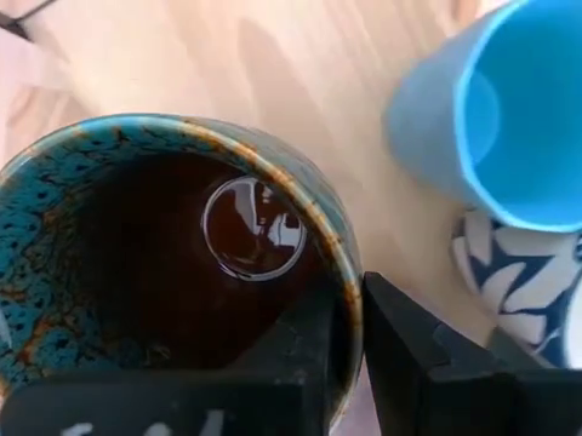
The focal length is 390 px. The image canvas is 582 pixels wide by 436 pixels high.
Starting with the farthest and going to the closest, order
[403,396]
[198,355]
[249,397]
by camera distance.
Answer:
[198,355], [403,396], [249,397]

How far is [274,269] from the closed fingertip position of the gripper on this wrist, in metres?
0.079

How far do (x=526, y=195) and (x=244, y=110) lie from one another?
15.2cm

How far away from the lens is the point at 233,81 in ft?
0.712

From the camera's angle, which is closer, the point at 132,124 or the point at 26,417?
the point at 26,417

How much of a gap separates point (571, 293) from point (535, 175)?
0.201 ft

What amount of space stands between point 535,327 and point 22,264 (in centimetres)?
19.6

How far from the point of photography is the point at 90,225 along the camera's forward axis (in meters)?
0.134

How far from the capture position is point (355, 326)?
0.288 ft

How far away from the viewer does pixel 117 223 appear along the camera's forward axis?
14.6 cm

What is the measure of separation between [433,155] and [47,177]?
0.480 ft

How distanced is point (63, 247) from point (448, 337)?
116 mm

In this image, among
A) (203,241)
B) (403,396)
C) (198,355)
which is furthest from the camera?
(203,241)

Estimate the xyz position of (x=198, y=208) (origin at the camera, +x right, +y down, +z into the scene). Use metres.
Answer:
(-0.041, -0.004, 0.178)

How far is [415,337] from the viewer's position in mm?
67

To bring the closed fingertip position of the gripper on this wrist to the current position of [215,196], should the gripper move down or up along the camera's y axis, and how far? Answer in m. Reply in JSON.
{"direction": "up", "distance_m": 0.029}

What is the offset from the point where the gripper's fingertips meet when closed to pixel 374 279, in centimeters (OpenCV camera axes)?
(0.5, -0.4, -0.9)

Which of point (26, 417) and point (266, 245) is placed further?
point (266, 245)

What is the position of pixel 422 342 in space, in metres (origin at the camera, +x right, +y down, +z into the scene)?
(0.022, 0.021, 0.065)

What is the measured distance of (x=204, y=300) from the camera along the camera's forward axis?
0.170 m

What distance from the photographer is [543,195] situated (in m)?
0.171

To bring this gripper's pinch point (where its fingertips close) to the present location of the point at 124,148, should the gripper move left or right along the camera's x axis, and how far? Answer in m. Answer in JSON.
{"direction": "left", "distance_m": 0.061}

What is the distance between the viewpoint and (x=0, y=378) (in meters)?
0.103

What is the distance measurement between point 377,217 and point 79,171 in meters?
0.176

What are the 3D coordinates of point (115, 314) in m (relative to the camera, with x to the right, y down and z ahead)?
(-0.062, 0.034, 0.143)

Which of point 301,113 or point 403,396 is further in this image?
point 301,113

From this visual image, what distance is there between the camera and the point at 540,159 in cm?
18.8
